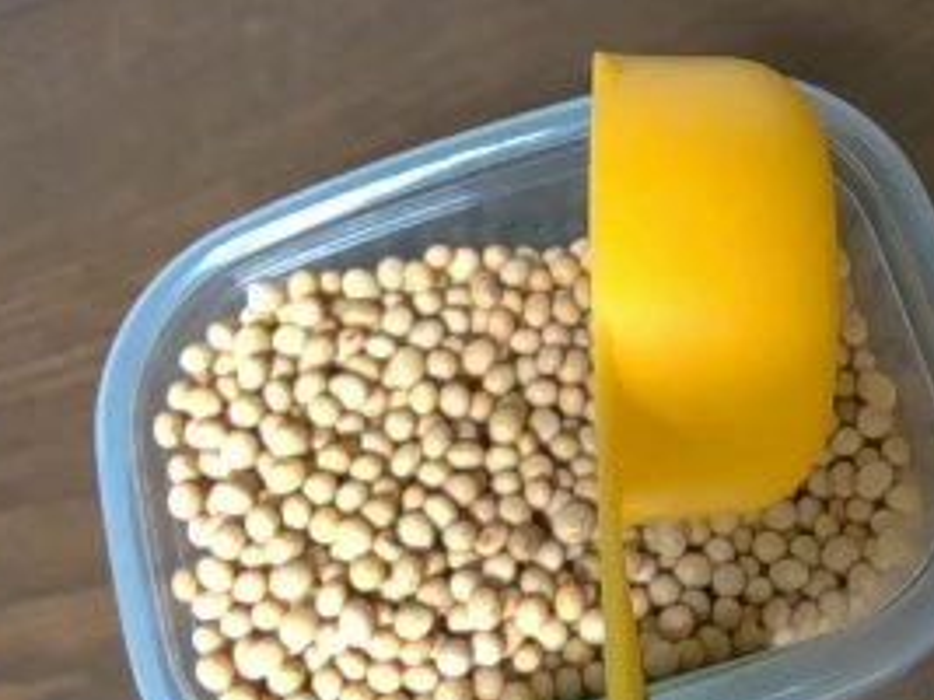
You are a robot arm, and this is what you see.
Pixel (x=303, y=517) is 6.5 cm above the tabletop.
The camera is 26.1 cm above the tabletop.
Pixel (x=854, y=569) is 4.2 cm above the tabletop.
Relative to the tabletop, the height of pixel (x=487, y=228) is 5.7 cm.
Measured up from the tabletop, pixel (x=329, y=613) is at 6.6 cm.
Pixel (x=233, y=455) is 6.6 cm above the tabletop.
